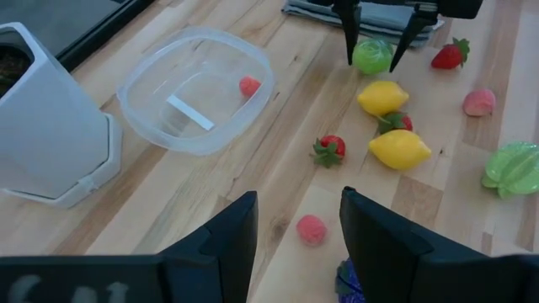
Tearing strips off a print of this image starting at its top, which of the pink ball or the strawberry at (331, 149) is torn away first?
the strawberry

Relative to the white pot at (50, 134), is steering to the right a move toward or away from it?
away from

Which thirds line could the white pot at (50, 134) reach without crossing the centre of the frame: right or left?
left

